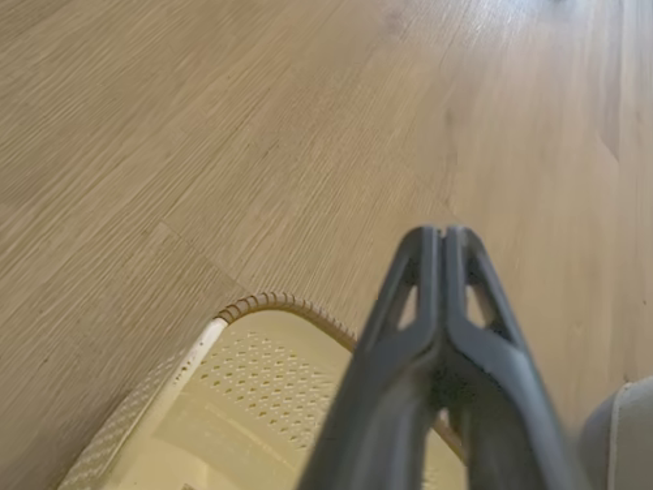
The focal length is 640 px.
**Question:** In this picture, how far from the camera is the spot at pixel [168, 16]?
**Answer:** 27.4 inches

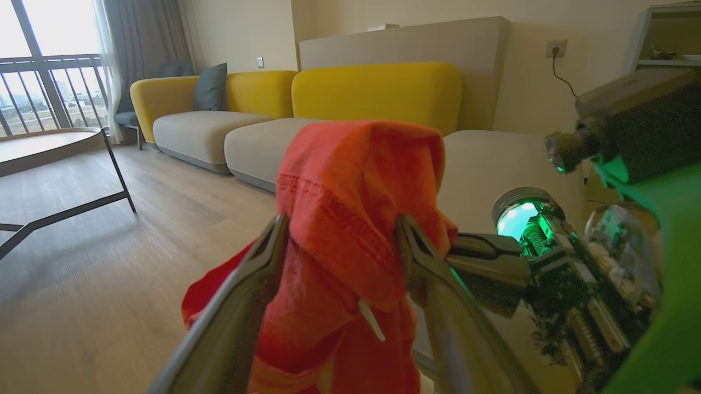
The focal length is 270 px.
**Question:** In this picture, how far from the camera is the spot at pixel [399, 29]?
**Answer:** 62.6 inches

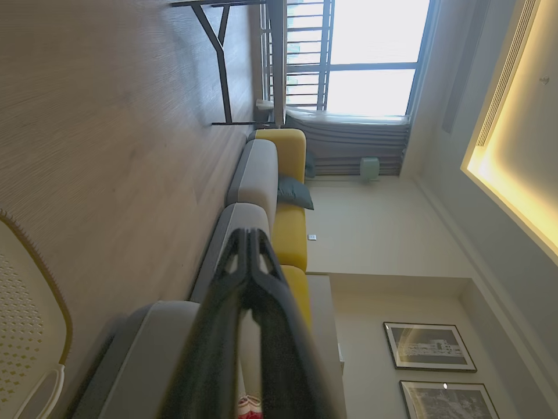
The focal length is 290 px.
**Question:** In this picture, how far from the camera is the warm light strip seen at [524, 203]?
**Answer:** 92.7 inches

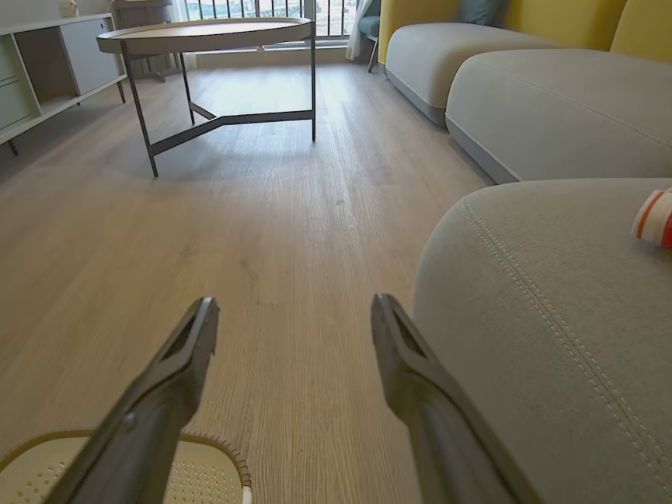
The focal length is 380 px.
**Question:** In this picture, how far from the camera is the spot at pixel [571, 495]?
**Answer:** 10.2 inches

